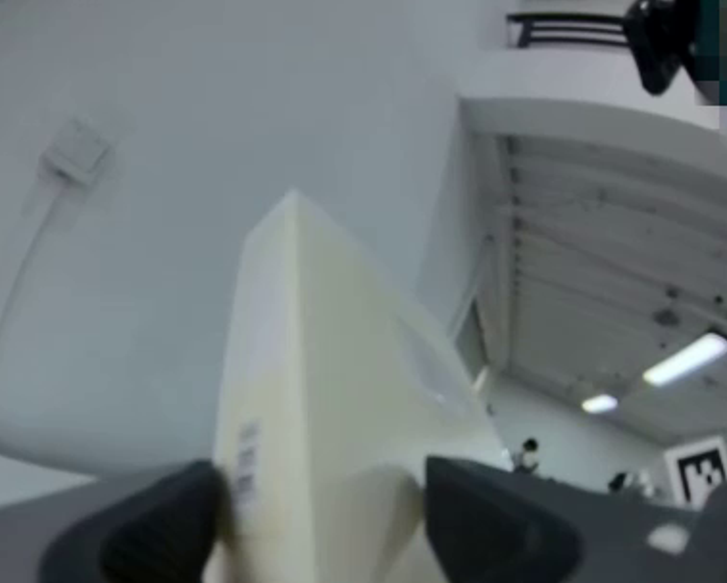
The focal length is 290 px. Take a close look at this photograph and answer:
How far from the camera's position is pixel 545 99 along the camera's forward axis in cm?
98.6

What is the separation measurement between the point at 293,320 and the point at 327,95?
72.4cm

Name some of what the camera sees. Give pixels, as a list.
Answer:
- folder [335, 464]

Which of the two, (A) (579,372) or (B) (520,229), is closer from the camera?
(B) (520,229)

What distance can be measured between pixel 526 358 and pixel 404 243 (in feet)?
14.51

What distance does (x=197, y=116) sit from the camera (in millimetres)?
421

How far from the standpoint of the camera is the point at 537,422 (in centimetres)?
456.5

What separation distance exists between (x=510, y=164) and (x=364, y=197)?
1309 mm

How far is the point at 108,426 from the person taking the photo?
39.1 cm

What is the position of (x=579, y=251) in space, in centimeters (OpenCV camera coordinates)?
(163.6, -32.5, 198.4)

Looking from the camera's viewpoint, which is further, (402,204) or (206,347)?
(402,204)

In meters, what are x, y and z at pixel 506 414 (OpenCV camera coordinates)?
(2.621, 2.144, 4.752)

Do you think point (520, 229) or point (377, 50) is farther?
point (520, 229)

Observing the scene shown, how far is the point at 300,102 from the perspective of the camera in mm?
581

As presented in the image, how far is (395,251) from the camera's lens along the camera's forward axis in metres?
1.07

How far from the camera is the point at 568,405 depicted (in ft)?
14.91

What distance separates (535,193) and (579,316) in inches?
64.16

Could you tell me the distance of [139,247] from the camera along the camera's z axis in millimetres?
402
